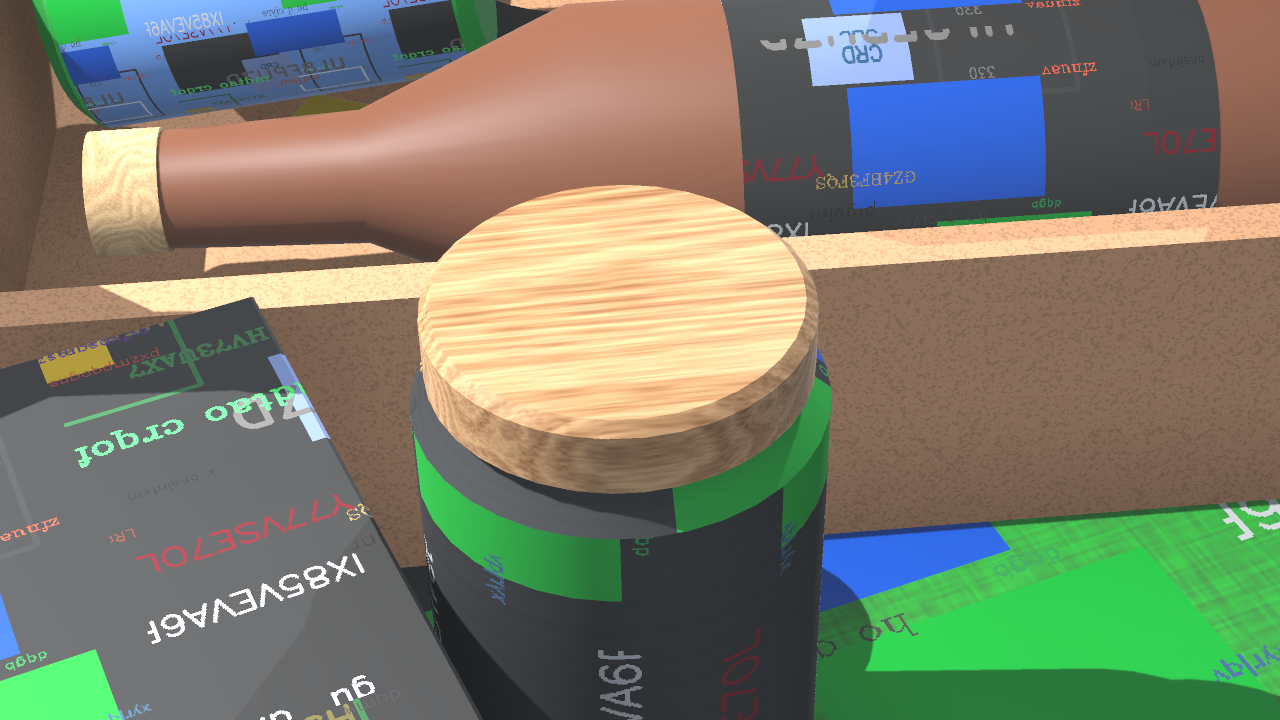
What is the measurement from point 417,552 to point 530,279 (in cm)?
14.3

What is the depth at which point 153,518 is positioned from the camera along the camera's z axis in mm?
358

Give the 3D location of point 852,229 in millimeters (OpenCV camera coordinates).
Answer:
(49, -30, 492)

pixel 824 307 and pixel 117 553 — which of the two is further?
pixel 824 307

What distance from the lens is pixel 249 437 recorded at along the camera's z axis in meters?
0.373

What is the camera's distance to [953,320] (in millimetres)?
442

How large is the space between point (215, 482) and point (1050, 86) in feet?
0.731

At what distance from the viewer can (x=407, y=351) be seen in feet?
1.421

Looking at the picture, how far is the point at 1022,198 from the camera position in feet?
1.614

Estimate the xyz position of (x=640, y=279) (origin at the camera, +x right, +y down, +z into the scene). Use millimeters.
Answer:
(0, -13, 341)

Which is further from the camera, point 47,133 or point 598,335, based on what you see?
point 47,133

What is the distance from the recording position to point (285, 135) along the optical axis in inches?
19.80

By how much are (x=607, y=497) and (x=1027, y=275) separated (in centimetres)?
14.3

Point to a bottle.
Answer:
[744,125]

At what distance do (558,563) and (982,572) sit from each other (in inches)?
6.46

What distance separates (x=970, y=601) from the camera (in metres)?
0.462

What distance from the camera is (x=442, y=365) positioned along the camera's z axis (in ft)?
1.075

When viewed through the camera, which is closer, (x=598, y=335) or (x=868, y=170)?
(x=598, y=335)
